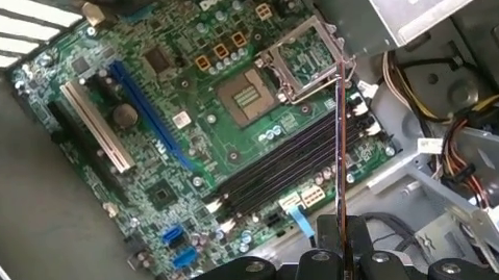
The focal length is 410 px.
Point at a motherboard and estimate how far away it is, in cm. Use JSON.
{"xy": [190, 108], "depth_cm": 35.6}
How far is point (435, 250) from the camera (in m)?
0.338
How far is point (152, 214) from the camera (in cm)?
36.2
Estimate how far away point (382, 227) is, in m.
0.392
